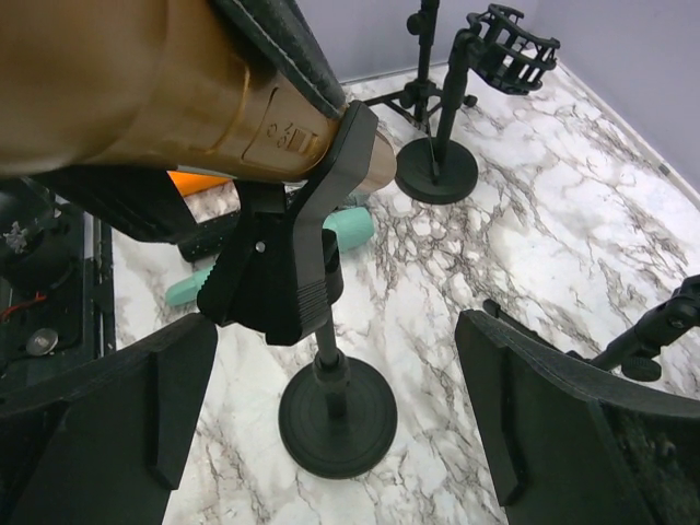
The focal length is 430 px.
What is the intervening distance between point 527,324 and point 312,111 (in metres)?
0.413

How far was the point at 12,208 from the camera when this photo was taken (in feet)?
1.235

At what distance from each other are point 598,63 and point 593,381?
0.739m

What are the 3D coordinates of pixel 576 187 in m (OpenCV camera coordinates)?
(0.291, -0.100, 0.555)

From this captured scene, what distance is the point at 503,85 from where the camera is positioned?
1.428ft

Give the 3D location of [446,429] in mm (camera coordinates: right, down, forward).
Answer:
(87, 152, 396)

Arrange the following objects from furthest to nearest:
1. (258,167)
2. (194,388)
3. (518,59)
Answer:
(518,59), (194,388), (258,167)

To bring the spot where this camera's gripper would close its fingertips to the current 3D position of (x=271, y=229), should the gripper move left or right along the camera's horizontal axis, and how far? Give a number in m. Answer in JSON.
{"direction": "left", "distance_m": 0.019}

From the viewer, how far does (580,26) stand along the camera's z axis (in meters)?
0.668

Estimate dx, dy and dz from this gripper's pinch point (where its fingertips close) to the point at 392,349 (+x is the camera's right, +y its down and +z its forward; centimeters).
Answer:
(4.6, 6.6, 28.8)

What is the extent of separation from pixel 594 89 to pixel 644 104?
0.094 metres

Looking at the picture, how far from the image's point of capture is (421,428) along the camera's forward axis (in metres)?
0.396

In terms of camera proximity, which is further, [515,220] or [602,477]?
[515,220]

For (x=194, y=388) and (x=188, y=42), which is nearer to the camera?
(x=188, y=42)

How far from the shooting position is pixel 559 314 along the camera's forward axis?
18.02 inches

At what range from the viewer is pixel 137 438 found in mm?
95

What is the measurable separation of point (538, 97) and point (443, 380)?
477 mm

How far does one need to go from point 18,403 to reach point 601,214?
1.946 feet

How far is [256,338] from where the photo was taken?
444 mm

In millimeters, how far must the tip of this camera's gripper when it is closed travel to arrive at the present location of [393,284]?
332

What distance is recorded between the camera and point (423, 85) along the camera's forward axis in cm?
54.0

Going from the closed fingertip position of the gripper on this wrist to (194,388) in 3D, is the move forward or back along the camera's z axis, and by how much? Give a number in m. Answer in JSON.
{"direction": "back", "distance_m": 0.022}

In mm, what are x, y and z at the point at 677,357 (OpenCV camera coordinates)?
(331, 94, 432)

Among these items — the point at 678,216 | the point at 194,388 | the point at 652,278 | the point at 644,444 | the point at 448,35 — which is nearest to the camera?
the point at 644,444

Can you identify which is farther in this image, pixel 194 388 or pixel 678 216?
pixel 678 216

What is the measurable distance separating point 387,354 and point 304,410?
0.327 feet

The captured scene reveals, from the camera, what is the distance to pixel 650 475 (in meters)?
0.056
